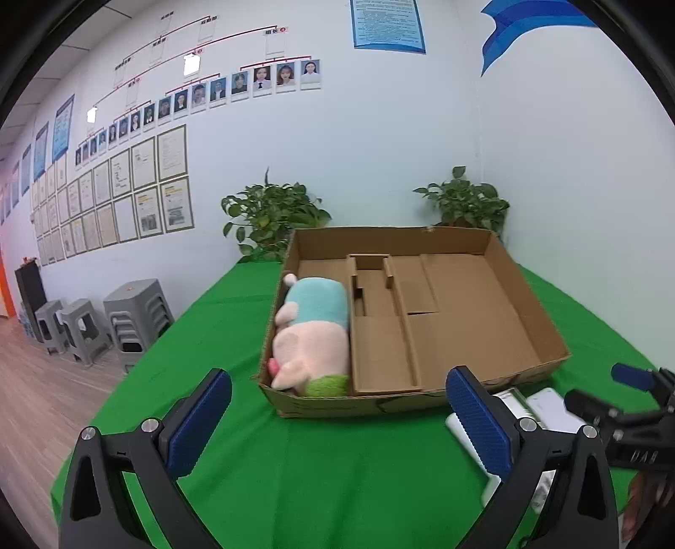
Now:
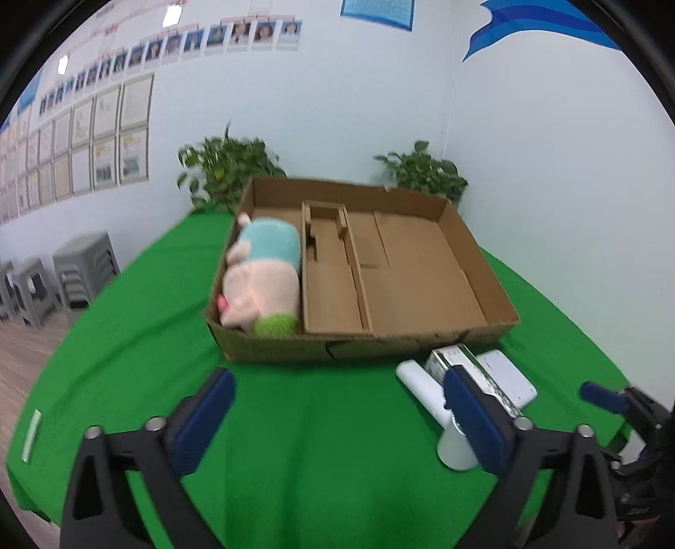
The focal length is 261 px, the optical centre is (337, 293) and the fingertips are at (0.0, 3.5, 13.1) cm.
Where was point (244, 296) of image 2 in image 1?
[294, 360]
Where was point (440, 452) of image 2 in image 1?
[484, 499]
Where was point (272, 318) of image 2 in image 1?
[322, 380]
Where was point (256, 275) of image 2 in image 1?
[304, 337]
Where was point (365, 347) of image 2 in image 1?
[415, 400]
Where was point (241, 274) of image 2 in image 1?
[290, 337]
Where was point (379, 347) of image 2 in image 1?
[429, 399]
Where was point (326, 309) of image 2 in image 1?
[375, 366]
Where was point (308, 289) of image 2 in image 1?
[357, 347]
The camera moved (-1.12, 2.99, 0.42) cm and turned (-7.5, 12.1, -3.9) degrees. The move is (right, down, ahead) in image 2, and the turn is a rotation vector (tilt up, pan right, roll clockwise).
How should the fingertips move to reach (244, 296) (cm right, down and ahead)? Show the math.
Match in image 1: (294, 360)
Lens distortion: too large to triangulate
Depth by eye ≈ 28.0 cm
Right of the camera ≈ -10.4 cm
Down from the camera ≈ 0.3 cm
Offset = (right, down, depth) - fingertips = (-10.4, 0.3, 28.0) - (0.0, 3.5, 13.1) = (-10.4, -3.2, 14.9) cm
Would closing now pinch that exact spot? no
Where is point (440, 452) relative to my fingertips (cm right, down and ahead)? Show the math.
Match in image 1: (484, 499)
Lens distortion: too large to triangulate
Depth by eye ≈ 21.8 cm
Right of the camera ≈ 10.7 cm
Down from the camera ≈ 16.5 cm
Offset = (right, down, depth) - fingertips = (10.7, 16.5, 21.8) - (0.0, 3.5, 13.1) = (10.7, 13.0, 8.7) cm
Would closing now pinch that exact spot? no
